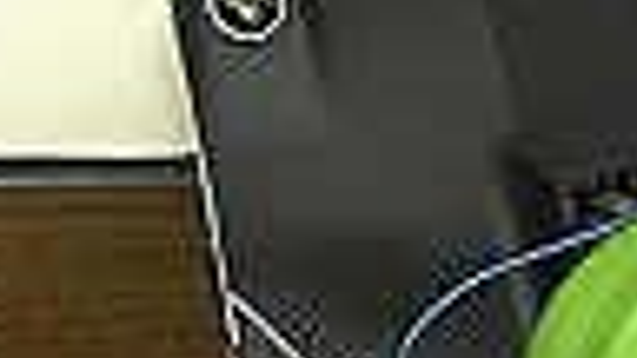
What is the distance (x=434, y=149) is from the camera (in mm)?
412

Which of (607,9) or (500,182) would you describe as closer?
(500,182)

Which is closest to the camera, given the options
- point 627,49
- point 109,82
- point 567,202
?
point 567,202

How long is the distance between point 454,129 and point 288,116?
115 millimetres

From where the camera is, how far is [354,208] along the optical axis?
0.408 m

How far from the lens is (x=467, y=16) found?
431mm

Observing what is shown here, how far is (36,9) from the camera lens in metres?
0.715

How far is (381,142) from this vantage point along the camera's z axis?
0.415 m

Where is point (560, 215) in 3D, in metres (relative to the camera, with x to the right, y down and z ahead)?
(0.162, 0.025, 0.386)

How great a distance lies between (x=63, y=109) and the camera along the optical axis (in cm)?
71.5

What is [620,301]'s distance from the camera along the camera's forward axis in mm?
124

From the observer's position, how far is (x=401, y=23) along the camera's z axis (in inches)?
16.93

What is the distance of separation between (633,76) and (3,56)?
0.649 metres

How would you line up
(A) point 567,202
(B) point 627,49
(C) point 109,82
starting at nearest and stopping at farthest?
(A) point 567,202, (B) point 627,49, (C) point 109,82

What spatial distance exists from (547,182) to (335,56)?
171 millimetres

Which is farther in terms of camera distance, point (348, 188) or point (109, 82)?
point (109, 82)

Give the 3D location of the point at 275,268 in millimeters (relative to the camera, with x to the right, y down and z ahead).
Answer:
(-27, 59, 403)

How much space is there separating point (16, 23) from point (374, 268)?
1.745 feet

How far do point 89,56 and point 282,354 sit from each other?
0.461 m

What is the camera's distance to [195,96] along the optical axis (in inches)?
16.57

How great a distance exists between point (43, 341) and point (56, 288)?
0.187 ft

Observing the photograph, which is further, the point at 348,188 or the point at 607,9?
the point at 607,9

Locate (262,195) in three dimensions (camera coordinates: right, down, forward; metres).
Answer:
(-0.036, 0.011, 0.411)
